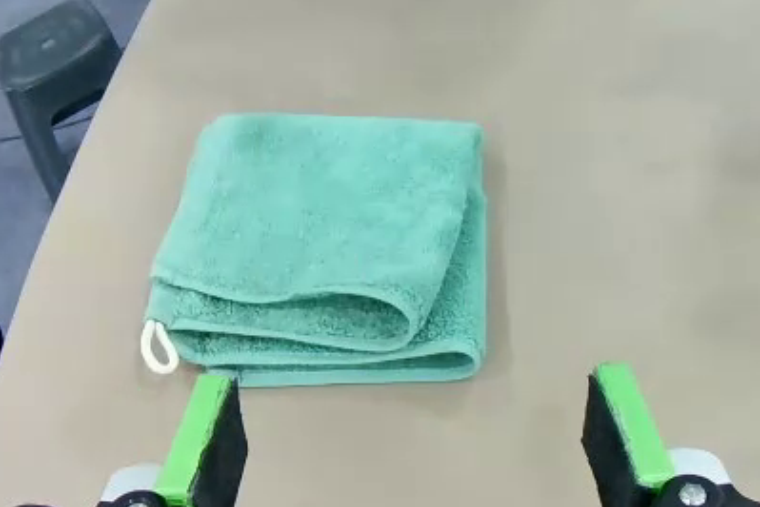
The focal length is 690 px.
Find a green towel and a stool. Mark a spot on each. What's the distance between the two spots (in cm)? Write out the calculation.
Green towel: at (324, 250), depth ≈ 39.0 cm
Stool: at (58, 60), depth ≈ 129.5 cm
Gap in the image plane ≈ 76.5 cm
Depth gap = 129.5 − 39.0 = 90.5 cm
Distance = √(gap in the image plane² + depth gap²) = √(76.5² + 90.5²) = 118.5 cm
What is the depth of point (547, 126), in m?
0.474
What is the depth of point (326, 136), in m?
0.440
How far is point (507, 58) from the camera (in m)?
0.521
